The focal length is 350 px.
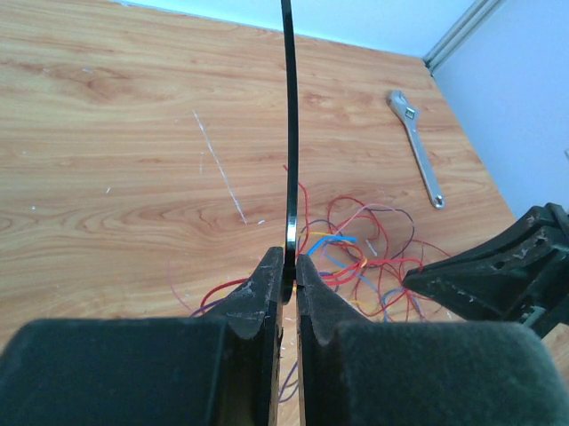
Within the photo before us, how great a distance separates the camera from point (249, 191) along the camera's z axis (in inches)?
16.63

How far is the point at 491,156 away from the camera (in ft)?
2.45

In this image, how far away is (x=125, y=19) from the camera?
0.46 meters

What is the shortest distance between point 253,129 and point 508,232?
326 millimetres

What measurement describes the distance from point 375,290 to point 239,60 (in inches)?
15.23

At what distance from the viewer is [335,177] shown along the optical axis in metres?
0.50

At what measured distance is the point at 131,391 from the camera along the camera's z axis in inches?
1.20

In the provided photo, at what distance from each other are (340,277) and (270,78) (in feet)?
1.05

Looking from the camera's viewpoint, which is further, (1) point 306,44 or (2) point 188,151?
(1) point 306,44

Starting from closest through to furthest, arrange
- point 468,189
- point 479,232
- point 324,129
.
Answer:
point 324,129 < point 479,232 < point 468,189

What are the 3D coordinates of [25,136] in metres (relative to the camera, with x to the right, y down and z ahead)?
(-0.261, -0.079, 0.338)

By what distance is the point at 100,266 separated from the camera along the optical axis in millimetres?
314

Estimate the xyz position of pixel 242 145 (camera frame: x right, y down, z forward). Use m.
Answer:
(-0.062, -0.091, 0.450)

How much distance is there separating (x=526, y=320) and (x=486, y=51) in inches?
27.16

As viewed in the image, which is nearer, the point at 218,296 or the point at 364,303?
the point at 218,296

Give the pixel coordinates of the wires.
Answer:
(356,253)

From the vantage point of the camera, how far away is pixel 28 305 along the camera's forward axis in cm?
27.9

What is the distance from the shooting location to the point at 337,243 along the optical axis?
444mm
